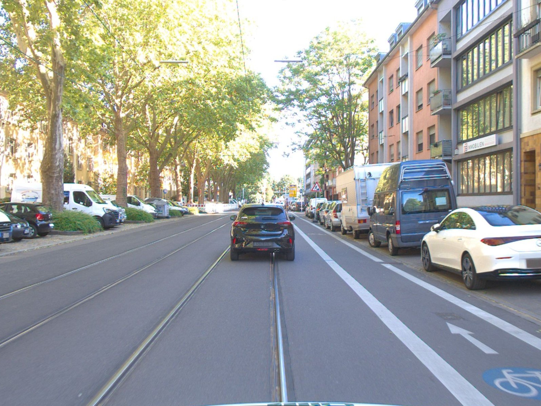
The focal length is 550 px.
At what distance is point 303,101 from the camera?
5576 cm

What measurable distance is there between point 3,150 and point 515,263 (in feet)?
152

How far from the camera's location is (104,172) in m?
74.3

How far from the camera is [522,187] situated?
23297 millimetres

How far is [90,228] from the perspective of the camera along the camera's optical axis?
88.6 feet

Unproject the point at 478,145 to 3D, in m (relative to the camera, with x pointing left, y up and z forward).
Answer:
(-10.59, 2.78, 27.60)

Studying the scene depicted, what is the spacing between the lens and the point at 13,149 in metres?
49.1

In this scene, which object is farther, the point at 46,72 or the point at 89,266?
the point at 46,72

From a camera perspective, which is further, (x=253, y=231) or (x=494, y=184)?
(x=494, y=184)

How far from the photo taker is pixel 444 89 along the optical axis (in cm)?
3384

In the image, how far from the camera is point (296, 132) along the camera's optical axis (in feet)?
214

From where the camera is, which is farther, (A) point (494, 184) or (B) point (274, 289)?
(A) point (494, 184)

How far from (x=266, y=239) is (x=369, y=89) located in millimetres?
47163

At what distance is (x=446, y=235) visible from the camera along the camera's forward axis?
1145cm

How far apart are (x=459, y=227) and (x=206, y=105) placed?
32192 millimetres

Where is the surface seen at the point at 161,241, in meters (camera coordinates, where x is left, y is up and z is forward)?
(4.18, -1.41, 21.09)

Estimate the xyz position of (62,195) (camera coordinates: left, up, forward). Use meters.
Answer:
(10.20, 0.36, 27.04)

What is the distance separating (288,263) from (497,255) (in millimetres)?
5613

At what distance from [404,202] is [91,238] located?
15201mm

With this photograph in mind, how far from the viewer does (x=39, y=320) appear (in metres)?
7.29

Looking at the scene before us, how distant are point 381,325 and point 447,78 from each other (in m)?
30.1

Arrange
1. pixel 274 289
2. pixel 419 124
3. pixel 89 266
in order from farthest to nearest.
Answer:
1. pixel 419 124
2. pixel 89 266
3. pixel 274 289

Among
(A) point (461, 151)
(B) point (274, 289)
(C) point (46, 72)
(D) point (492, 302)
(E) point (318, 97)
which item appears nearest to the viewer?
(D) point (492, 302)
